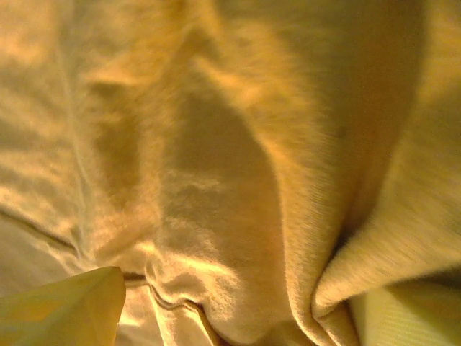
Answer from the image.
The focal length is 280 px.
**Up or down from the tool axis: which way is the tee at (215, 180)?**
up

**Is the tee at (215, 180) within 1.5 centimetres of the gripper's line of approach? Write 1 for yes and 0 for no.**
0

